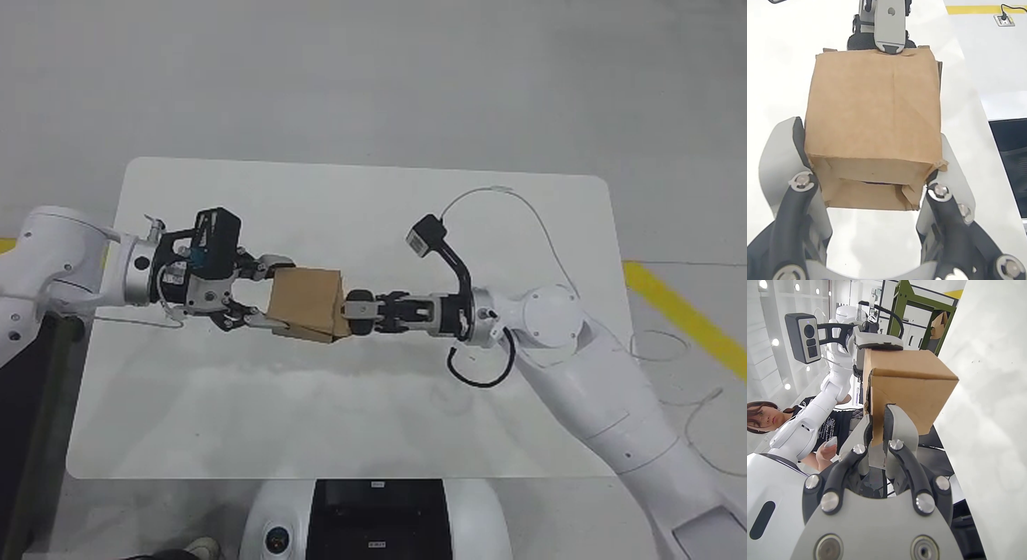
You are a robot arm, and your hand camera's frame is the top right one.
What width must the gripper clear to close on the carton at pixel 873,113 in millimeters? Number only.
67

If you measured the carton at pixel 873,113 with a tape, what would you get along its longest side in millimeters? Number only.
99

